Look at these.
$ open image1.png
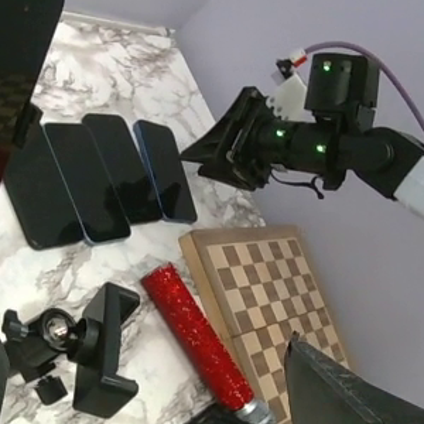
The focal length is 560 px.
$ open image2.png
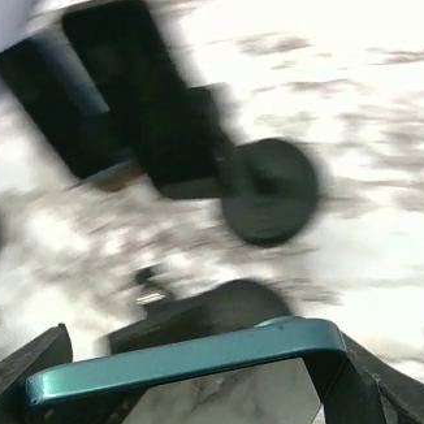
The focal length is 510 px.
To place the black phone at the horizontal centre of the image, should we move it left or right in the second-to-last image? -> right
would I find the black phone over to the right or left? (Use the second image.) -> left
